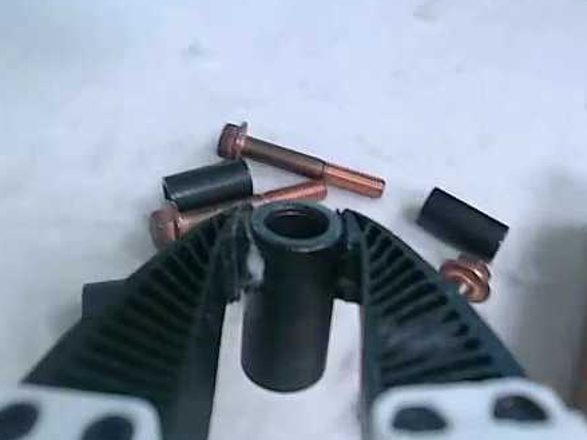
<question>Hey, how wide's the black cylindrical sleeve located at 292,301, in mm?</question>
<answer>18 millimetres.</answer>
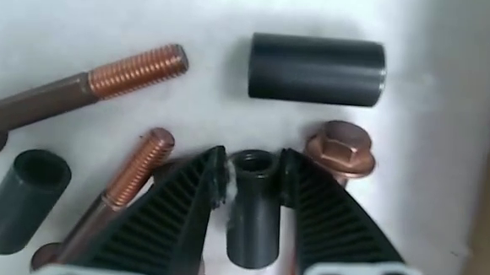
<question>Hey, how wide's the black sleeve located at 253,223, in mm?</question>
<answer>17 millimetres.</answer>
